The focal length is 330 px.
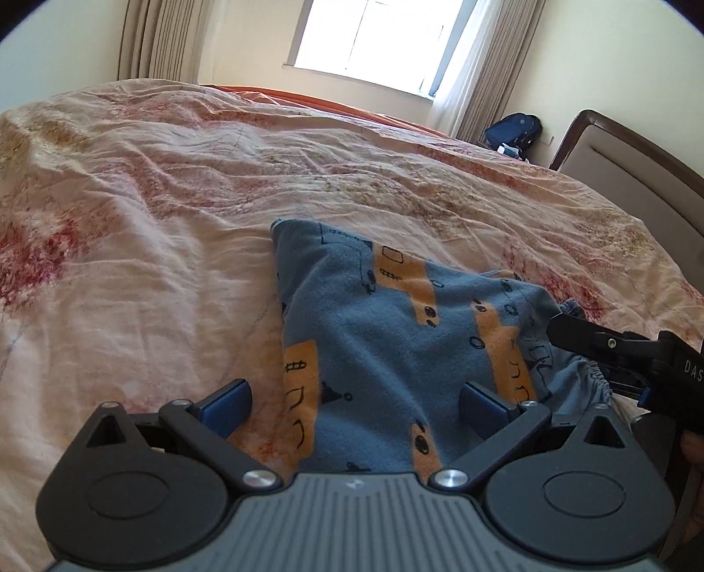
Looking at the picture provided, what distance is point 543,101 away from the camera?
189.8cm

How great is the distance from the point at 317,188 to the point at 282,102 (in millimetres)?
1011

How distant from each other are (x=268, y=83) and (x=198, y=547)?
2.755 metres

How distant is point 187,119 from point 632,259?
769mm

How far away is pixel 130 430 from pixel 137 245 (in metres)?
0.157

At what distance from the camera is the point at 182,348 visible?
0.488ft

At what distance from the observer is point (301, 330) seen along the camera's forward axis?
149 mm

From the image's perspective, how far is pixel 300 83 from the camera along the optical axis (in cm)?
211.2

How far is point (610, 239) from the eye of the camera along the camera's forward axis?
47.9 centimetres

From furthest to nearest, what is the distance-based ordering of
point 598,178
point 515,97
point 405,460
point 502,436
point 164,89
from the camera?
point 515,97
point 598,178
point 164,89
point 405,460
point 502,436

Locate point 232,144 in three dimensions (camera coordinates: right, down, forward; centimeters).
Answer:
(-14.7, -19.0, 33.5)

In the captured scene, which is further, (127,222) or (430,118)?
(430,118)

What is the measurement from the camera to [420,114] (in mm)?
2488

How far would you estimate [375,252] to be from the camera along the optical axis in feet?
0.658

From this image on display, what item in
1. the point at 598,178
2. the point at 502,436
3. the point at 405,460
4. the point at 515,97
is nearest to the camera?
the point at 502,436

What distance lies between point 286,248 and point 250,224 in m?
0.066

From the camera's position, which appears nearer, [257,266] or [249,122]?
[257,266]

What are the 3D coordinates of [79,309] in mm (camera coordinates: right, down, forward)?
(-158, 2, 137)

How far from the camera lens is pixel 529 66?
196.0 cm

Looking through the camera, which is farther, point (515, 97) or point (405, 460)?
point (515, 97)

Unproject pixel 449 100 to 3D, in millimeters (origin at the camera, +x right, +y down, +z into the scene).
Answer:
(795, -1738, 2299)

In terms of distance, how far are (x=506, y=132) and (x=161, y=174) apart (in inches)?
100.36

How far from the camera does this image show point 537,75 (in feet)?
6.228
